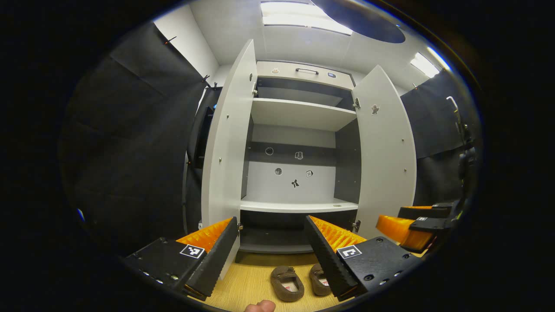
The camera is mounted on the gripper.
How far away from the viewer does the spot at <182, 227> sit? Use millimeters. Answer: ~797 millimeters
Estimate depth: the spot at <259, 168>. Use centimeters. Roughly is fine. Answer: ~80 centimeters
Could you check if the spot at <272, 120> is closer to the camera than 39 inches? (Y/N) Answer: Y
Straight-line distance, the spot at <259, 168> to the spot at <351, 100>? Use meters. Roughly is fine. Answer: ~0.67 meters
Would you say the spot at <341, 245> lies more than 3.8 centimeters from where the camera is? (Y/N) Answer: Y
